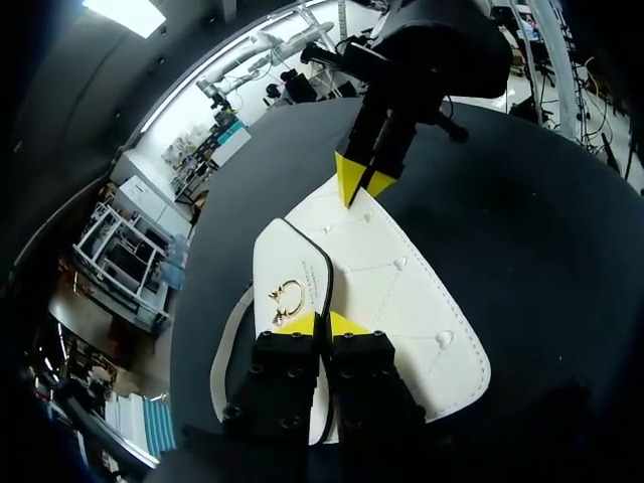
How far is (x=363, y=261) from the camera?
128 millimetres

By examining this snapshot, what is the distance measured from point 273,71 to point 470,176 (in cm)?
550.5

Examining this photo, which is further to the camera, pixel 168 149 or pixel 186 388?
pixel 168 149

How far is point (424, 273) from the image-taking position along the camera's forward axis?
100 mm

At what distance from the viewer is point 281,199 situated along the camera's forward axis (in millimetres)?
371

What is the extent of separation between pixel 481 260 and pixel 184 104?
617.5 cm

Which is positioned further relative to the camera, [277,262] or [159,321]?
[159,321]

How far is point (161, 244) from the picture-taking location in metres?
3.460

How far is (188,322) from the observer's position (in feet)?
1.064

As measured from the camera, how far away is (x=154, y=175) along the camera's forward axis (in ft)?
13.312

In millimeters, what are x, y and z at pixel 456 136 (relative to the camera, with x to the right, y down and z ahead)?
(115, -88, 140)

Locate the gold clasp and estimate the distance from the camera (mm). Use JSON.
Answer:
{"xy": [288, 297], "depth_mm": 145}

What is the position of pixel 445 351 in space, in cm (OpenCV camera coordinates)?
(5.5, 5.0, 7.4)

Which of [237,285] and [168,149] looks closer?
[237,285]

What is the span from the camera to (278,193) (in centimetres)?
39.9

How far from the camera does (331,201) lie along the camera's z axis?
178 millimetres

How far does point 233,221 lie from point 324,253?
0.372m

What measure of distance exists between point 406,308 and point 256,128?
1872mm
